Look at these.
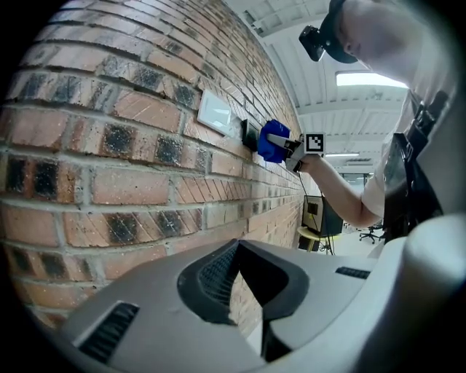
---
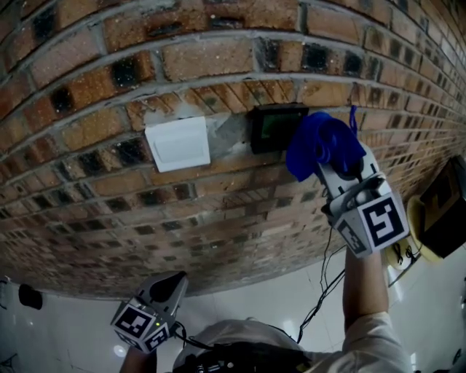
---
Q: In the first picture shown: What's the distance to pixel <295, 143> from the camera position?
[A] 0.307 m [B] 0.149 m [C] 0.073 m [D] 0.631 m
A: A
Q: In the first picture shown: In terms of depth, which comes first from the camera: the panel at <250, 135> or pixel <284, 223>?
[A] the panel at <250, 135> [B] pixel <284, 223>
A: A
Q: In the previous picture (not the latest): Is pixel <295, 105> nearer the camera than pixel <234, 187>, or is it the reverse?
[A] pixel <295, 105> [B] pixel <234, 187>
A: B
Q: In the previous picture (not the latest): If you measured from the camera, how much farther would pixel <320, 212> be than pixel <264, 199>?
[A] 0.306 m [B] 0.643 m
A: B
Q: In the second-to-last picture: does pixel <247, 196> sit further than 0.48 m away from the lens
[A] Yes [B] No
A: B
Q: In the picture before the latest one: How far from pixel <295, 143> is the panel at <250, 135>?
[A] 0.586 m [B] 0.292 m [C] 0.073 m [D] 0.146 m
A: D
